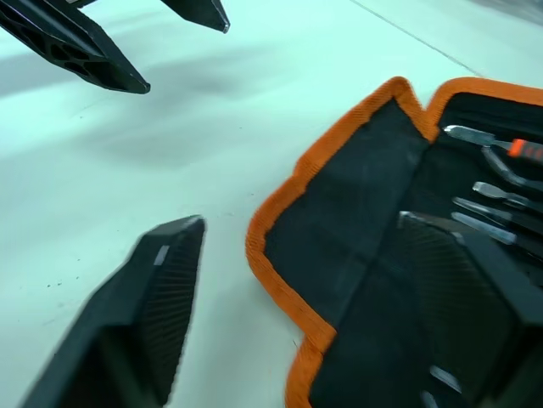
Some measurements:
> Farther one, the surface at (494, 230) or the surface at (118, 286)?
surface at (494, 230)
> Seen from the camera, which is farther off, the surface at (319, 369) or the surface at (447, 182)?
surface at (447, 182)
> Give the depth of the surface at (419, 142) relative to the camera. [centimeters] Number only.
18.6
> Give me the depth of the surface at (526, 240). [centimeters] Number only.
14.9
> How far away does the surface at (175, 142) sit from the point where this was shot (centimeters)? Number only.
20.5
